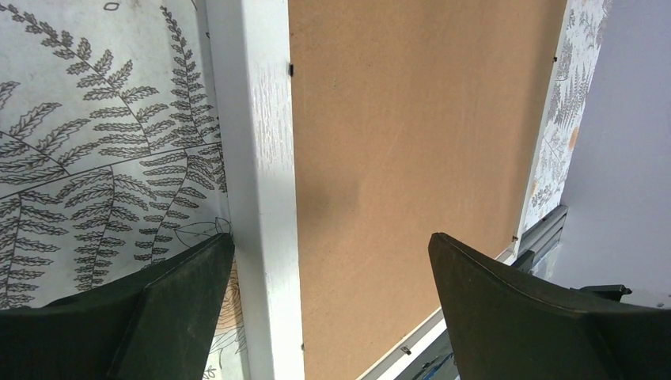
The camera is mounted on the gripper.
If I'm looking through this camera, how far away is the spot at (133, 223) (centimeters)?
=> Looks like 12.3 centimeters.
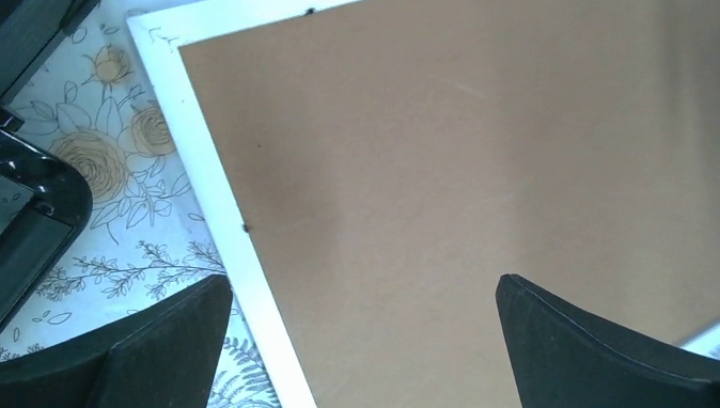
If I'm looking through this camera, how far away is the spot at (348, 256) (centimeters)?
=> Looks like 29.0 centimeters.
